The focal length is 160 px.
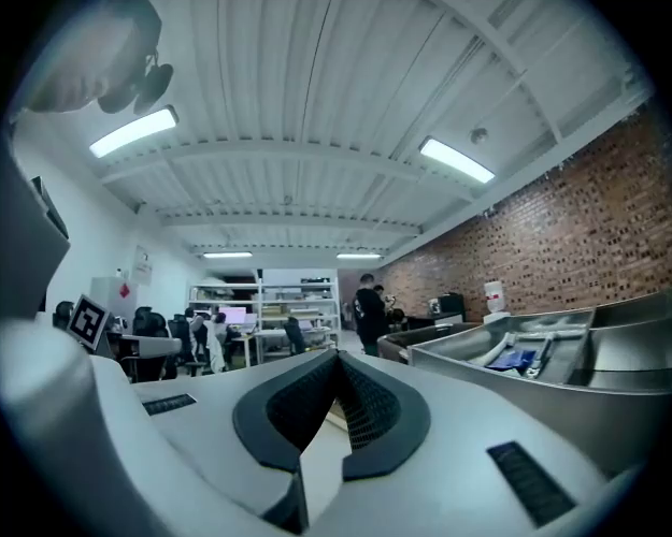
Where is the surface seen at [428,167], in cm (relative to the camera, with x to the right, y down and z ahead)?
(162.4, -178.8, 234.5)

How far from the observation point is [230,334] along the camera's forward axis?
3.342 metres

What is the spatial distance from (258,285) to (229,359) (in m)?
2.690

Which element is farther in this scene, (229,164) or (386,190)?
(386,190)

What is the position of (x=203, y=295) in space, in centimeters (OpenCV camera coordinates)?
(-495.2, 102.3, 501.2)

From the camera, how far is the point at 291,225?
3.801 meters

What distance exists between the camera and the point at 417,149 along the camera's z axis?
2029 mm

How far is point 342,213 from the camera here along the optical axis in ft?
12.687

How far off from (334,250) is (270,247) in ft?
8.056

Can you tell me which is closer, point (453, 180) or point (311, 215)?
point (453, 180)

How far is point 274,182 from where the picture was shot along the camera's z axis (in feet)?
8.698

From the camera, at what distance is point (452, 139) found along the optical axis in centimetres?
173.4

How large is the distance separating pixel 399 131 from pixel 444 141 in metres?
0.784

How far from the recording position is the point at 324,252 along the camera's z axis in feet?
20.419

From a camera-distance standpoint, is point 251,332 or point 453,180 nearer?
point 453,180

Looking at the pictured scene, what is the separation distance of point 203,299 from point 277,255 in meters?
3.328

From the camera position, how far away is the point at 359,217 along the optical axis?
13.435 ft

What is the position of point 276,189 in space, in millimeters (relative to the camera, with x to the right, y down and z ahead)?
(-1145, -1537, 2853)

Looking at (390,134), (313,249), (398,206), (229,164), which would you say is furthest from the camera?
(313,249)

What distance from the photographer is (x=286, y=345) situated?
591.8 cm

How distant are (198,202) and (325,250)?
173.74 inches

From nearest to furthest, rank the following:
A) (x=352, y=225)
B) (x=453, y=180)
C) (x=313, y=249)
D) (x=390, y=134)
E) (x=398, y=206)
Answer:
1. (x=390, y=134)
2. (x=453, y=180)
3. (x=398, y=206)
4. (x=352, y=225)
5. (x=313, y=249)

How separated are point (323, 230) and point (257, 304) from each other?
3414 mm
